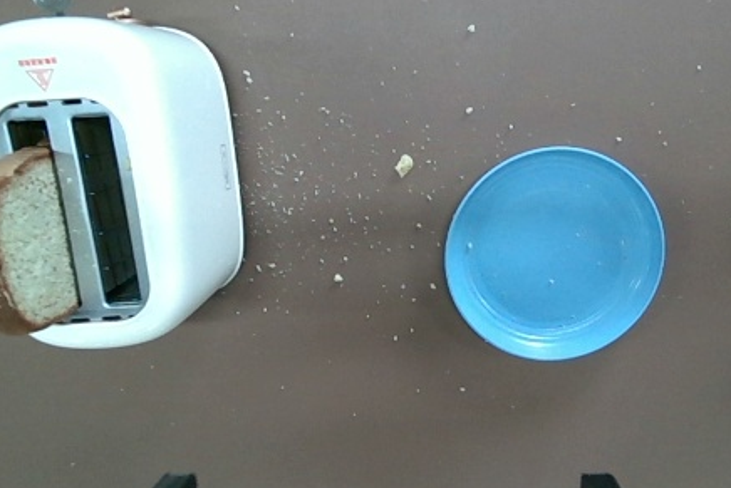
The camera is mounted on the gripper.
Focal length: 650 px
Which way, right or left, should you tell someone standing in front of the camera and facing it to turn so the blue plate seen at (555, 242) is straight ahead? left
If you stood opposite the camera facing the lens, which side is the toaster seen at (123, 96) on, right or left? right
